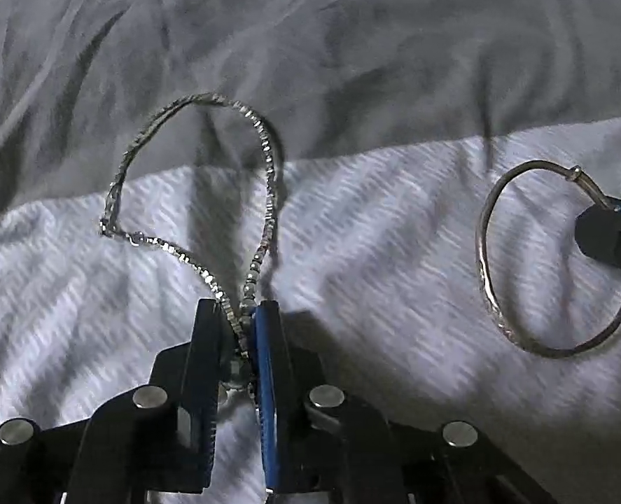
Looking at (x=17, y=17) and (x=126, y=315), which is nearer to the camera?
(x=126, y=315)

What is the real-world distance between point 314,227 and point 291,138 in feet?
0.12

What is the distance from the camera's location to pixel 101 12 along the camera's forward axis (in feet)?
0.56

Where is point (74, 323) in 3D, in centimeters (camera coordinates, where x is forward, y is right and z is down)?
(11.9, -7.2, 2.4)

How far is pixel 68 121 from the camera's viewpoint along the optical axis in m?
0.14

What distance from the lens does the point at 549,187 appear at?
0.558 ft

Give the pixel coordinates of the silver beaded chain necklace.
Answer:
(199, 173)

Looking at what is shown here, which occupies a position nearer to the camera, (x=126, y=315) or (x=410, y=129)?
(x=126, y=315)

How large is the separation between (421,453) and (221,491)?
0.221 feet

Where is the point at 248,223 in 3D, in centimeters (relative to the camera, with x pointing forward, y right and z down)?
(14.2, -2.1, -0.9)

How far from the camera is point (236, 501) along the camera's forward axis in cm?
10.8

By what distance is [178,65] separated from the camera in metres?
0.16

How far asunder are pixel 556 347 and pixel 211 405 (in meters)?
0.13

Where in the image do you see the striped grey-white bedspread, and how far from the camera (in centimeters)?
(297,19), 18.3 centimeters

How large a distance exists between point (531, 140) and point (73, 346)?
0.668ft

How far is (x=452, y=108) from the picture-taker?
0.18 meters

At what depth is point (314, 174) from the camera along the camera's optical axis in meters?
0.15

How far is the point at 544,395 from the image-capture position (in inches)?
5.30

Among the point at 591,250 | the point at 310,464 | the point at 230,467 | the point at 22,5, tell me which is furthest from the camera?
the point at 22,5
